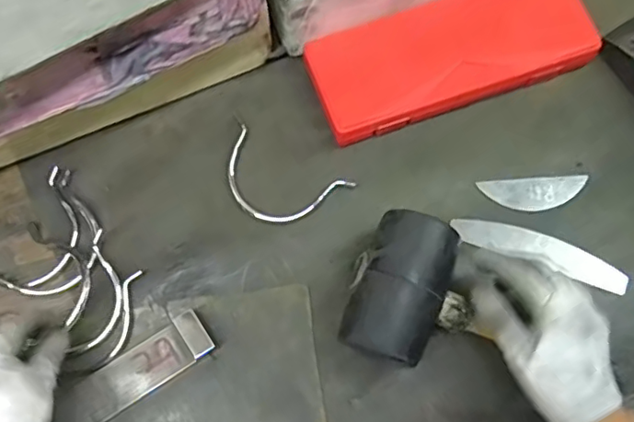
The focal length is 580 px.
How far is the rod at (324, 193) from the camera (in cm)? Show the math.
Edge pixels: (239, 124), (357, 186)
Physical size ≈ 11.6 cm
Size in pixels = sqrt((357 - 239)^2 + (186 - 124)^2) = 133 px
Depth = focal length * physical size / size in pixels = 580 * 11.6 / 133 = 50.6 cm
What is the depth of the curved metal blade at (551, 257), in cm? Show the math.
Edge pixels: (452, 219), (628, 282)
Physical size ≈ 16.2 cm
Size in pixels = sqrt((628 - 452)^2 + (282 - 219)^2) = 187 px
Depth = focal length * physical size / size in pixels = 580 * 16.2 / 187 = 50.2 cm
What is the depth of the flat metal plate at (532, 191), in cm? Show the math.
Edge pixels: (475, 186), (588, 180)
Physical size ≈ 10.1 cm
Size in pixels = sqrt((588 - 475)^2 + (186 - 180)^2) = 113 px
Depth = focal length * physical size / size in pixels = 580 * 10.1 / 113 = 51.8 cm
